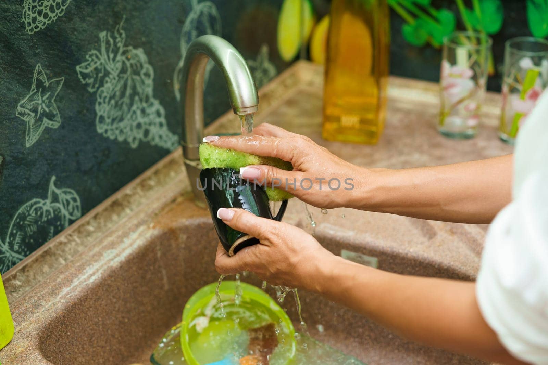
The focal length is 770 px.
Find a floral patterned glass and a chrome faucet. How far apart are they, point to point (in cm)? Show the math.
Floral patterned glass: at (463, 82), depth ≈ 99.8 cm
Chrome faucet: at (196, 95), depth ≈ 80.7 cm
Offset across the image ≈ 33.1 cm
Depth offset = 99.8 − 80.7 = 19.1 cm
Straight-line distance = √(offset across the image² + depth offset²) = √(33.1² + 19.1²) = 38.2 cm
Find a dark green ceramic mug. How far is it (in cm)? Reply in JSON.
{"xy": [234, 197], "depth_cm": 68.9}
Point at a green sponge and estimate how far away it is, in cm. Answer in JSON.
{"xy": [243, 161], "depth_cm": 72.5}
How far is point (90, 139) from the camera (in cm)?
80.8
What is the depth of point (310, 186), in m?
0.727
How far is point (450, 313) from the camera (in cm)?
57.3
